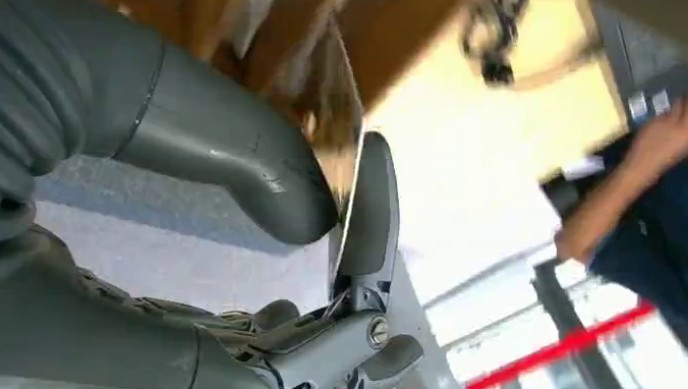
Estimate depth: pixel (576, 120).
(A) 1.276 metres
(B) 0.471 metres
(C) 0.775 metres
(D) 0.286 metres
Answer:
B
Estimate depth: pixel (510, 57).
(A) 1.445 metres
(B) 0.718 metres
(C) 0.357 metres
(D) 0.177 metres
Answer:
C
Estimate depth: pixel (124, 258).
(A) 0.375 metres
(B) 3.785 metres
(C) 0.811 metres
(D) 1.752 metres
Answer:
D
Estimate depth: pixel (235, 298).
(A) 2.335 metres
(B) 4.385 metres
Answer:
A
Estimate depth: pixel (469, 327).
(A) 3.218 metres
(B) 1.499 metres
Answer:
A
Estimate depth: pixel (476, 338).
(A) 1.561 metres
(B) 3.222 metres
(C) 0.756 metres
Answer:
B
